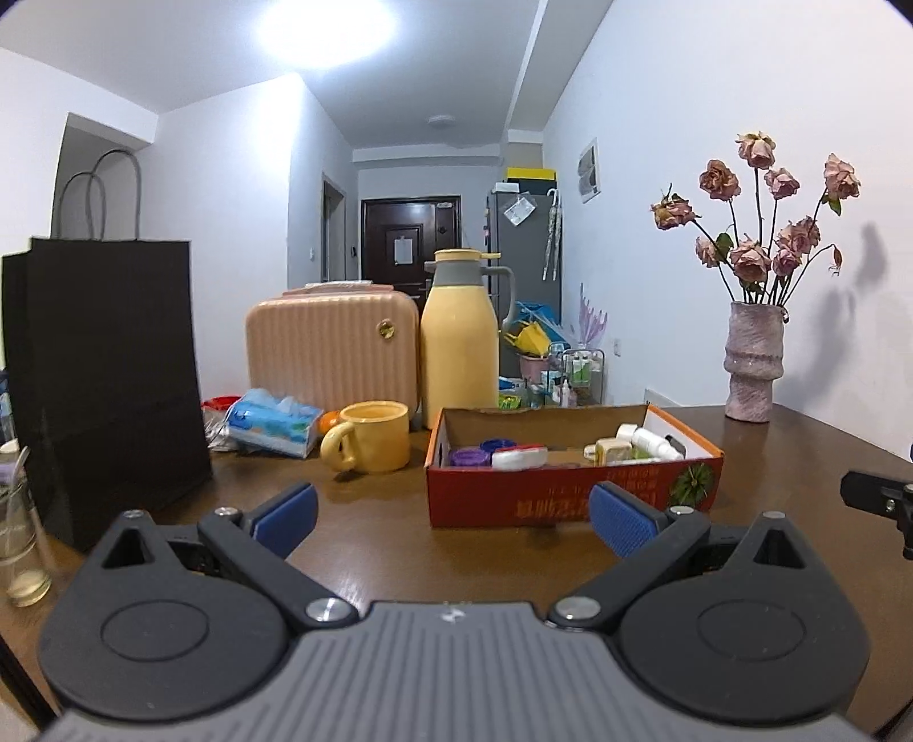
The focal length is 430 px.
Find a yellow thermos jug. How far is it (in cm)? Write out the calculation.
Location: (457, 320)
Opposite edges: (421, 338), (498, 338)
Size in the image = 498 - 421 = 77 px
True size: about 13.3 cm
Depth = focal length * true size / size in the image = 430 * 13.3 / 77 = 74.3 cm
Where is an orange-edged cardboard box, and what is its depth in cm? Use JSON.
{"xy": [464, 498], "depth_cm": 41.3}
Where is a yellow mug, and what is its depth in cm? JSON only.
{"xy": [369, 442], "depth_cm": 55.5}
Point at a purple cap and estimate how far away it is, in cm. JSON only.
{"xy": [457, 454], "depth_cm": 57.9}
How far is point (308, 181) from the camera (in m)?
3.036
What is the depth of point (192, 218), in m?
2.634
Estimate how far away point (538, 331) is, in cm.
289.8
